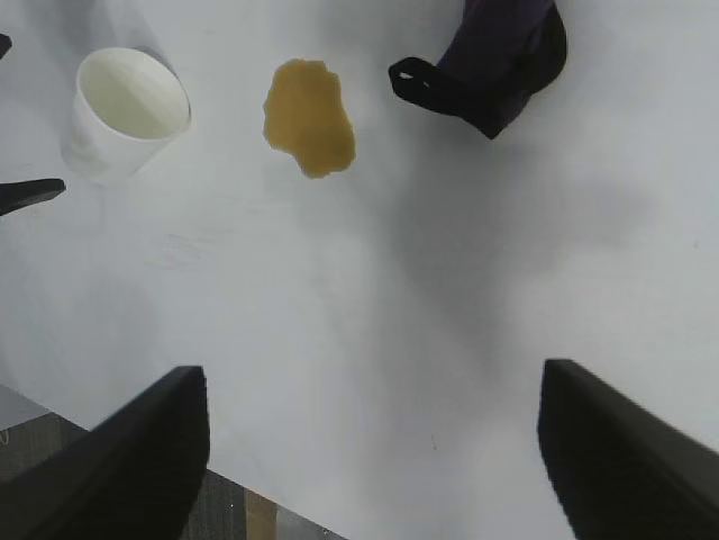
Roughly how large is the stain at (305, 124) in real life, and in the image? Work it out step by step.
True span ~ 7.0 cm
Endpoints: (289, 62), (320, 177)
Apparent span = sqrt((320 - 289)**2 + (177 - 62)**2) = 119 px
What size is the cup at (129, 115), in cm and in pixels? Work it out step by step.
True span ~ 9.3 cm
Endpoints: (116, 179), (143, 53)
Apparent span = sqrt((143 - 116)**2 + (179 - 53)**2) = 129 px
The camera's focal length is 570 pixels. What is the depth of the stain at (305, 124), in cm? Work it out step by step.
Depth = focal length * true span / apparent span = 570 * 7.0 / 119 = 33.5 cm
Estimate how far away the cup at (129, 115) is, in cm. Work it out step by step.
Depth = focal length * true span / apparent span = 570 * 9.3 / 129 = 41.1 cm
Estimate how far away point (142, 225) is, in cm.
43.9
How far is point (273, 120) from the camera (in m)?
0.352
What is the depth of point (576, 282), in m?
0.276
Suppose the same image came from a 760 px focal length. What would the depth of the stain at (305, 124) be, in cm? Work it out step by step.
Depth = focal length * true span / apparent span = 760 * 7.0 / 119 = 44.7 cm
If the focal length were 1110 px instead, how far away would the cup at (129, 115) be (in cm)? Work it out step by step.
Depth = focal length * true span / apparent span = 1110 * 9.3 / 129 = 80.0 cm
